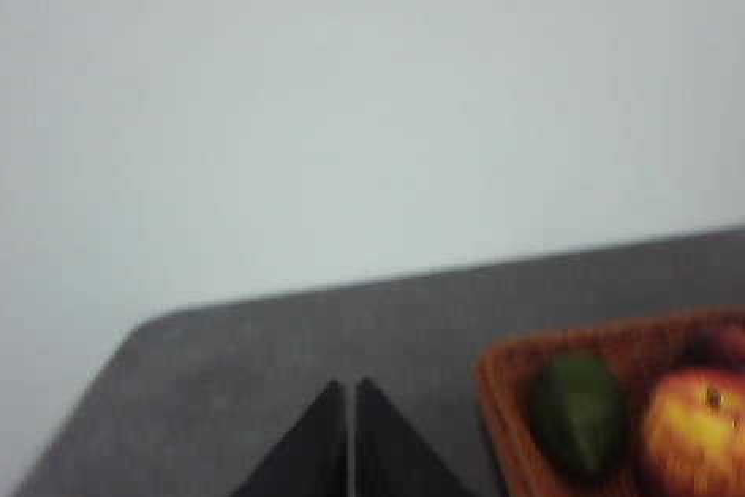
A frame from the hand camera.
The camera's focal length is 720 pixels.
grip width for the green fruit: 2.1 in.
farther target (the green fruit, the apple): The green fruit.
